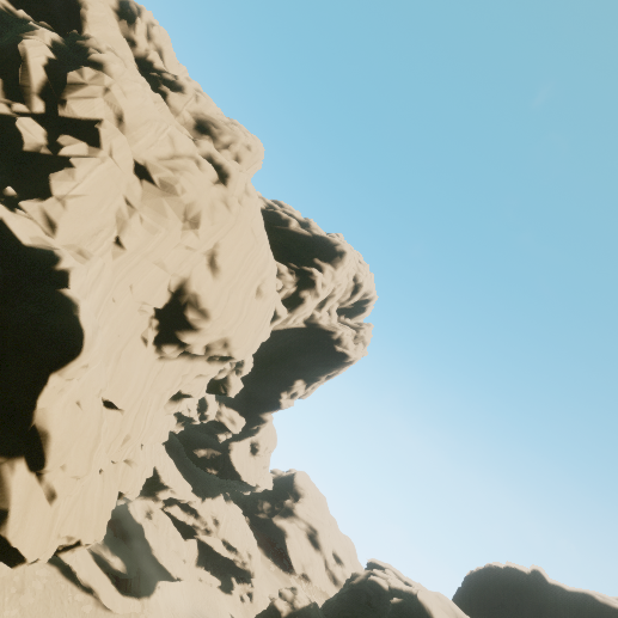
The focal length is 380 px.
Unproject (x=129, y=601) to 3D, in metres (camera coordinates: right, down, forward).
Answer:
(-17.00, 27.47, 35.80)

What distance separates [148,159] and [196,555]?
171 feet

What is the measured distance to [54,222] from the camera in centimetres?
1246

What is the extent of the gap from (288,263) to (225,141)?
1551 centimetres

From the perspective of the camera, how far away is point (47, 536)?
9827 mm

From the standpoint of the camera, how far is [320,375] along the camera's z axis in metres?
58.8

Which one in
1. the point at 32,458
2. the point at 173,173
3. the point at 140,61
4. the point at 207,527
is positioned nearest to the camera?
the point at 32,458

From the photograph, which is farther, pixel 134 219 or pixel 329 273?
pixel 329 273

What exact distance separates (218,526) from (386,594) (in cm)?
2406

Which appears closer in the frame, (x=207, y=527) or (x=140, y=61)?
(x=140, y=61)

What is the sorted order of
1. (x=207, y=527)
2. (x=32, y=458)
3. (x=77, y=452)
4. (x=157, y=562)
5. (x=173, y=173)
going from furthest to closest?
(x=207, y=527) > (x=157, y=562) > (x=173, y=173) > (x=77, y=452) > (x=32, y=458)

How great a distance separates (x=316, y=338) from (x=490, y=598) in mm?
45877

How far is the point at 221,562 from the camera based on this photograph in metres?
57.4

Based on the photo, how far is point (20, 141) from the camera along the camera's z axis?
1466cm

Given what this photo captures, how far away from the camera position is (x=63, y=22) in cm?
2621

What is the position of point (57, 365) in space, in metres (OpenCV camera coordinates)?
(-6.26, 1.38, 9.14)

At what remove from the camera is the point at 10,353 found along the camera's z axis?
987cm

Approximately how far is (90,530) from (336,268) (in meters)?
38.6

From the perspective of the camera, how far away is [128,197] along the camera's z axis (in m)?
17.0

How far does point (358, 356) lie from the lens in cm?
5619

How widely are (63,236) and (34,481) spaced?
7.72 m

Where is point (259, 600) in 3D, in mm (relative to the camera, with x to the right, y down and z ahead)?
(-8437, 48413, 64920)

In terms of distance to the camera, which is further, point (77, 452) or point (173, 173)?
point (173, 173)
